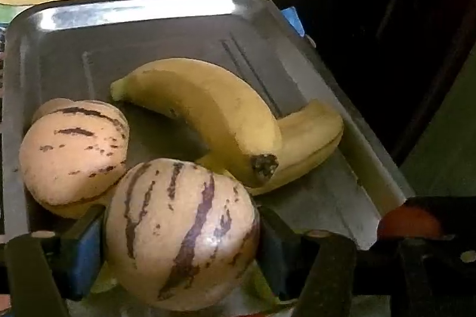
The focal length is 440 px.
Query: How wide is the tan striped melon near [181, 223], so I know how far to open the claw in centimeters?
Result: 4.7 centimeters
Query: What's the 3D distance the tan striped melon near [181, 223] to the red fruit near [406, 220] in centimeters?
Result: 11.5 centimeters
Query: How far into the scene is the tan striped melon near [181, 223], counting from the camera in centimeters?
Result: 12.4 centimeters
